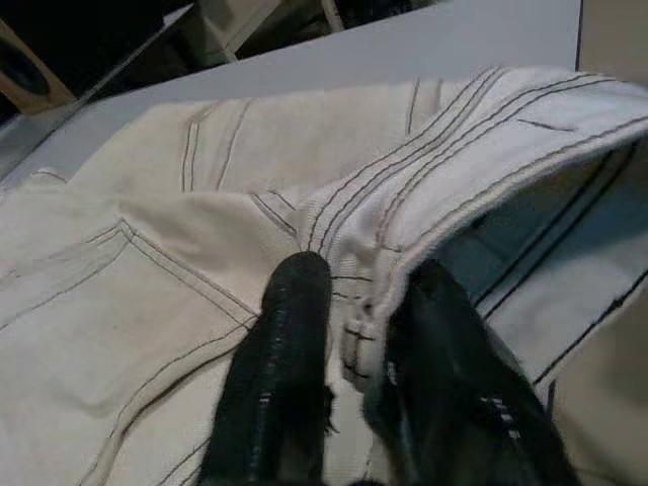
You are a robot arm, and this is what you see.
d(the spot at pixel 369,410, the spot at pixel 424,294) (cm): 2.6
the spot at pixel 413,319 observed depth (cm): 7.1
distant one of the spot at pixel 477,206, the spot at pixel 178,106: spot at pixel 178,106
